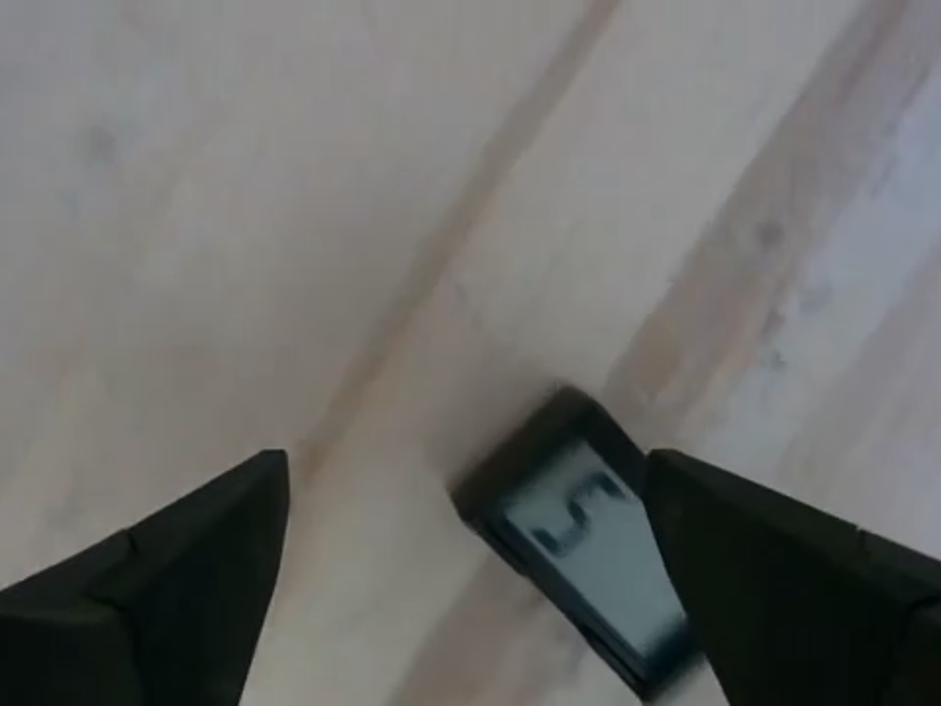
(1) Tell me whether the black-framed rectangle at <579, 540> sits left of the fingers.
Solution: Nope
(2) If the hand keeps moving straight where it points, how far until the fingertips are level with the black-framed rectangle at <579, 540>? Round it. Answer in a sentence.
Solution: Along the tool axis, the black-framed rectangle at <579, 540> sits beyond the tool tip by 1 cm.
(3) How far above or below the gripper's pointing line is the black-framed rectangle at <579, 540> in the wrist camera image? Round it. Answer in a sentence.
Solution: In the wrist view, the vertical jog that puts the tool tip in line with the black-framed rectangle at <579, 540> is 2 cm down.
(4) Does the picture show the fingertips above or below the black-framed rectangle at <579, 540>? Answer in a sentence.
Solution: In the picture, the fingertips are above the black-framed rectangle at <579, 540>.
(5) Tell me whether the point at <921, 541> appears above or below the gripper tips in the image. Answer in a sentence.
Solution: The point at <921, 541> appears below the gripper tips in the image.
